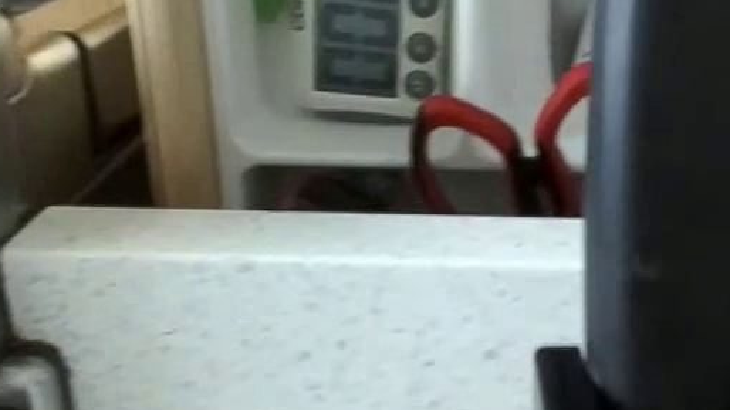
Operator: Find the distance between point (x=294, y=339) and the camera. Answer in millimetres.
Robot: ~317 millimetres
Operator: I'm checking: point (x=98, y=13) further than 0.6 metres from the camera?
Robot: No
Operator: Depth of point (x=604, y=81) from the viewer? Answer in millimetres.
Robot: ~138 millimetres
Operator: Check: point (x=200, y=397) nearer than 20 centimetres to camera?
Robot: No
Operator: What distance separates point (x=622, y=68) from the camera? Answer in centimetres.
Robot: ~13.5 centimetres
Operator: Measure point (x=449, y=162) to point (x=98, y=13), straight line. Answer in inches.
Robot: ~5.9 inches
